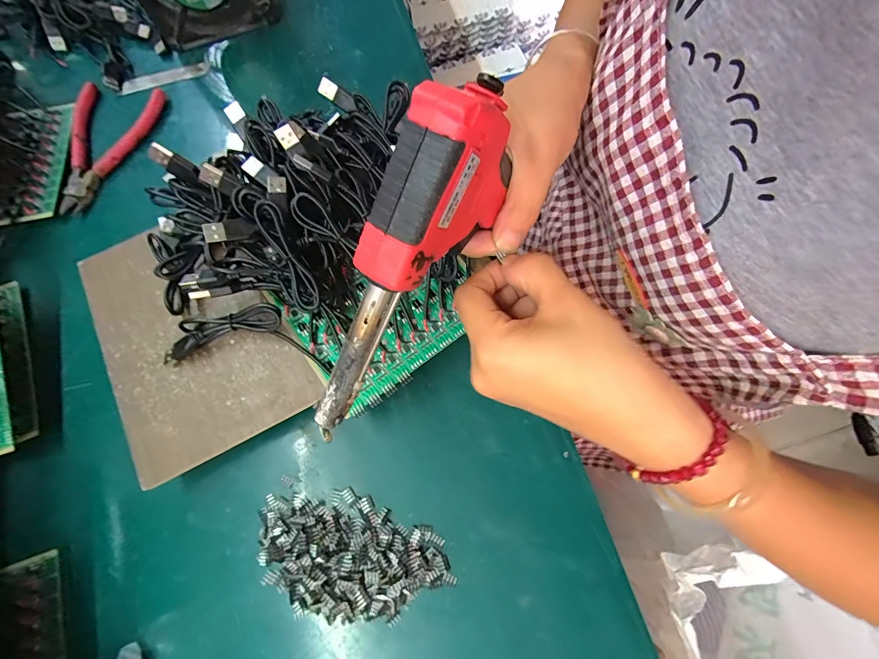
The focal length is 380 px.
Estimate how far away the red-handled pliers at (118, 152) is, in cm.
37.8
